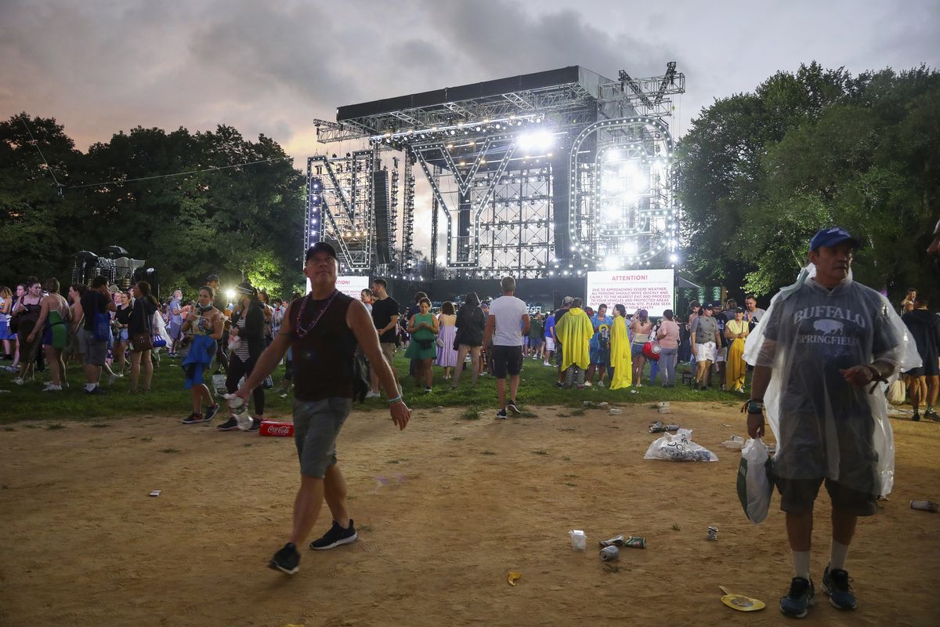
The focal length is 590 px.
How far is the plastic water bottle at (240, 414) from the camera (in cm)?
356.8
